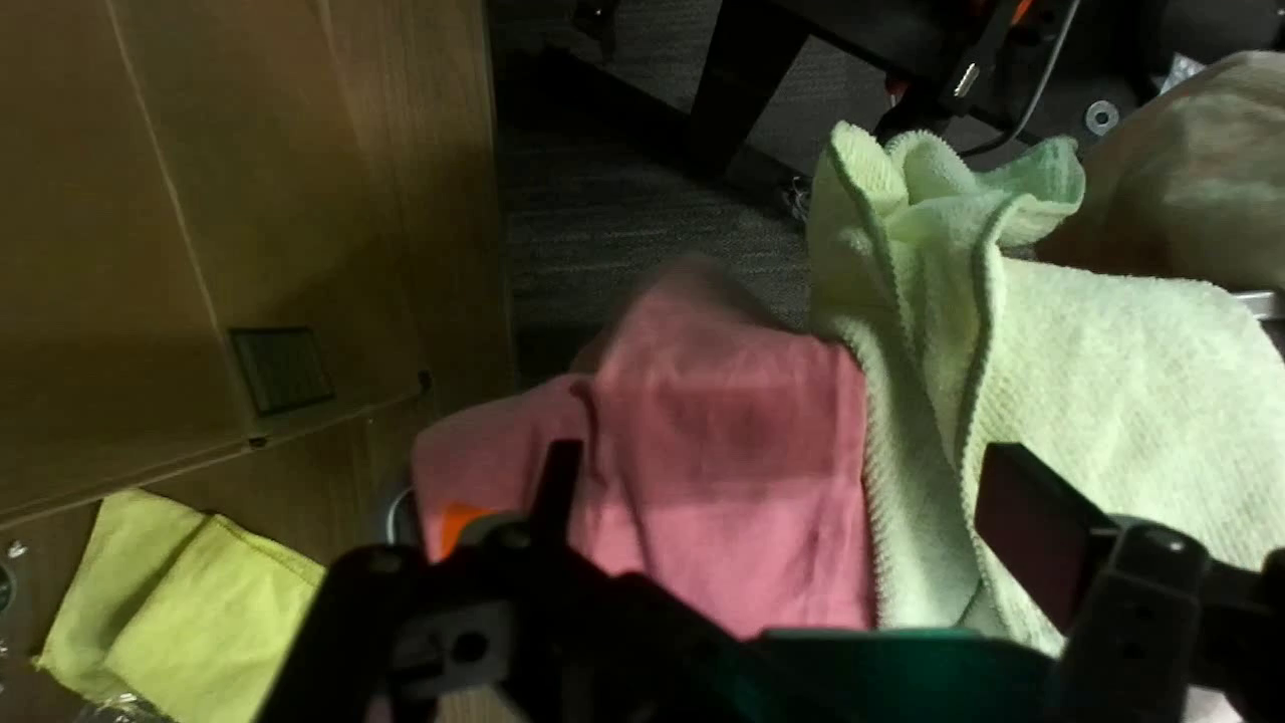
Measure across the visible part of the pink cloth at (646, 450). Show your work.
Actual size ≈ 12.2 cm
Opposite edges: (413, 459), (862, 442)
Size in pixels = sqrt((862 - 413)^2 + (459 - 442)^2) = 449 px
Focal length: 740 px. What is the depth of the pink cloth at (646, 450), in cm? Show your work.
Distance = focal length * actual size / size in pixels = 740 * 12.2 / 449 = 20.1 cm
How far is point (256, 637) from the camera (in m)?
0.54
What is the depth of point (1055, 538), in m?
0.13
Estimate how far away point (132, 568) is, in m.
0.54
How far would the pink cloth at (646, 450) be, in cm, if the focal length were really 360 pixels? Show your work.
Distance = focal length * actual size / size in pixels = 360 * 12.2 / 449 = 9.8 cm
